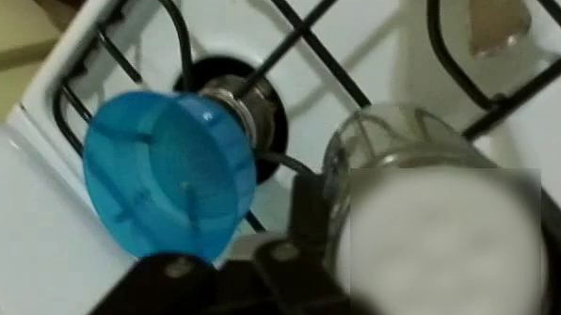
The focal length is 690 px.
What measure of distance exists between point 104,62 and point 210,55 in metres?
0.09

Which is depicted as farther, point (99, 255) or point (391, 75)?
point (99, 255)

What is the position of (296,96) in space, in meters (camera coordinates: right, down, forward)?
(0.011, -0.042, 0.477)

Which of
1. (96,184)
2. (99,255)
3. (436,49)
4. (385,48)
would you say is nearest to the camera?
(436,49)

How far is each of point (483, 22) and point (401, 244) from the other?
0.431ft

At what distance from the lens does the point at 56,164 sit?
0.57 m

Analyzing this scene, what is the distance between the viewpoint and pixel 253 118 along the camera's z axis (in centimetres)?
49.0

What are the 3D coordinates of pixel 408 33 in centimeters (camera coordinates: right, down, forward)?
(7.9, -7.7, 42.8)

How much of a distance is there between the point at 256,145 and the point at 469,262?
14.56 inches

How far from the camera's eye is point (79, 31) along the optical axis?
517 mm

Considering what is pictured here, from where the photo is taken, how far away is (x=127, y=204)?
1.664 feet

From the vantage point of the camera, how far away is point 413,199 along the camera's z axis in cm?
13.1

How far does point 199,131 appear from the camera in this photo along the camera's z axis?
425 millimetres

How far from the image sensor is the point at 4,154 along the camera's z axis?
0.55m

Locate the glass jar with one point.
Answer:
[434, 218]

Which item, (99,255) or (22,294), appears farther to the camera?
(99,255)

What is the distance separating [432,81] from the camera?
0.43m

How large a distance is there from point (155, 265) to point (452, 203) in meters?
0.06
